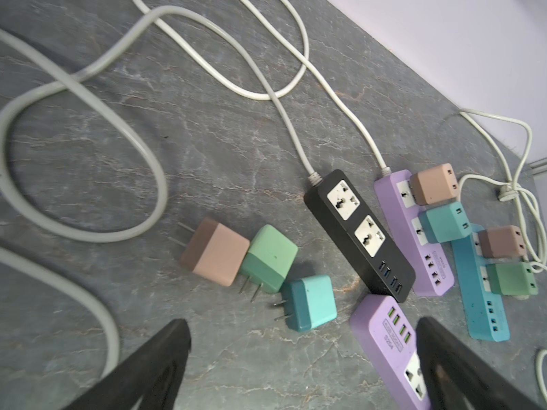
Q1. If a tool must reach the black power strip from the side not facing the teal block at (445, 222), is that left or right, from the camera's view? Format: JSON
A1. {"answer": "left"}

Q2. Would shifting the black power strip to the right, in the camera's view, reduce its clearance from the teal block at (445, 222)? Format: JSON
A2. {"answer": "yes"}

